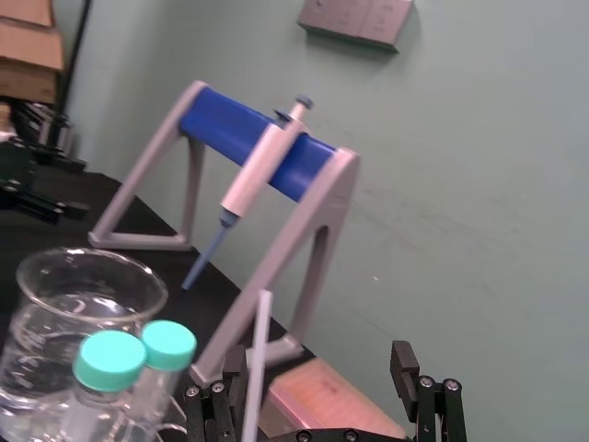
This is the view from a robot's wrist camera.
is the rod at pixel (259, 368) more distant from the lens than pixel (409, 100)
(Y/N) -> N
